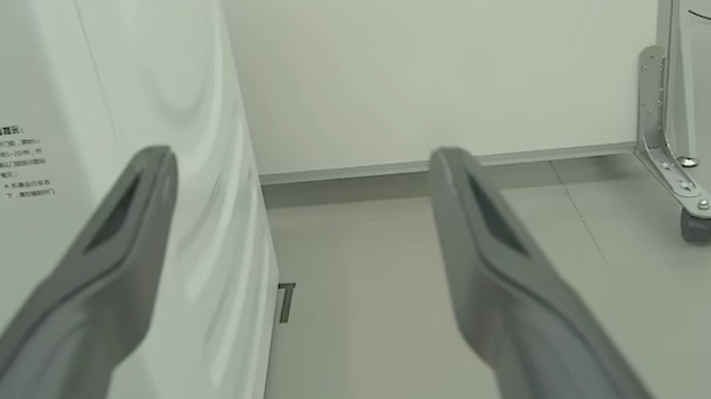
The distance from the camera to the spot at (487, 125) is 1054 mm.
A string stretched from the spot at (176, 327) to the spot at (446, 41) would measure 671 mm.
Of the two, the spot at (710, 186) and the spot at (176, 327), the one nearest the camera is the spot at (176, 327).
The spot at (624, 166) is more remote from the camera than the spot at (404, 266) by 179 mm.
